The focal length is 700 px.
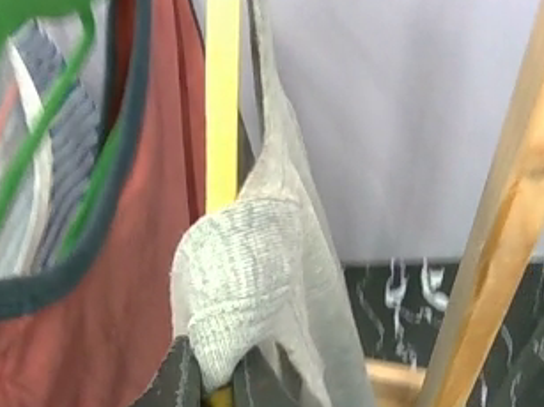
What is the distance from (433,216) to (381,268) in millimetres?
87

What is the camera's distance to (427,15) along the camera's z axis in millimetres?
503

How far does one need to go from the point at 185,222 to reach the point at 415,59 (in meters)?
0.221

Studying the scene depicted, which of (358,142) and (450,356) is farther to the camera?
(358,142)

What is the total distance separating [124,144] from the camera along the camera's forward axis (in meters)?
0.355

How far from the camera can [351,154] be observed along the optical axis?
0.618 metres

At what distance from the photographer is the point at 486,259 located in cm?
26.6

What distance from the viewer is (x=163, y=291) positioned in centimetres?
40.3

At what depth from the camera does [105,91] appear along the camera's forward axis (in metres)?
0.380

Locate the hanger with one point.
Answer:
(224, 98)

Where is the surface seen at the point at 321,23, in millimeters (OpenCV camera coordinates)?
(34, -126, 507)

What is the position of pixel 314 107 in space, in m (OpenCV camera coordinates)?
(0.033, -0.077, 0.571)

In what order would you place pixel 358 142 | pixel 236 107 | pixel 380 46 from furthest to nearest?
pixel 358 142 → pixel 380 46 → pixel 236 107

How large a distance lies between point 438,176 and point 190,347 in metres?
0.542

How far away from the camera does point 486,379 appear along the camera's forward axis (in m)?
0.662

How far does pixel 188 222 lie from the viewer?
445mm

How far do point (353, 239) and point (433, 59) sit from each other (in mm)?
239

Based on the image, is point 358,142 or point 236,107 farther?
point 358,142
